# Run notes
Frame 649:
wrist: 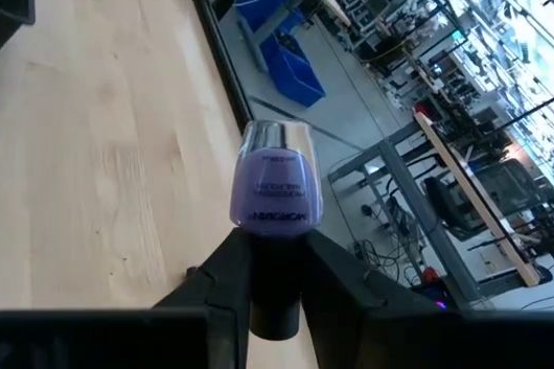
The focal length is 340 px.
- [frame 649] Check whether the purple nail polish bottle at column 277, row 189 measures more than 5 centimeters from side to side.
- Nope
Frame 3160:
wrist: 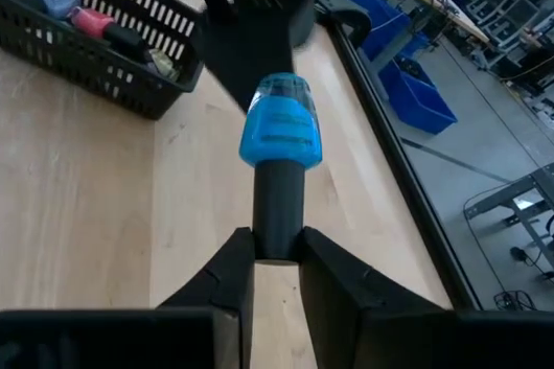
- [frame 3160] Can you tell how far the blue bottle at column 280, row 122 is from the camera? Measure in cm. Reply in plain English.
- It's about 10.5 centimeters away.
